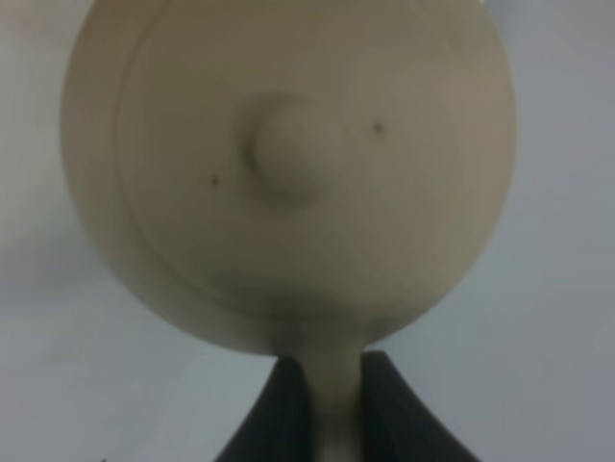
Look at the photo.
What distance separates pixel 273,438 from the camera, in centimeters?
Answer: 8.5cm
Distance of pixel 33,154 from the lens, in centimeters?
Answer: 17.3cm
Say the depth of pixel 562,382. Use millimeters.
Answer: 375mm
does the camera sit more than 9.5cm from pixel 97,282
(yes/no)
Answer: yes
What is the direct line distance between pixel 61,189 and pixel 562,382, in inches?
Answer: 12.9in
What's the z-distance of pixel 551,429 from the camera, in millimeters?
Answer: 393mm
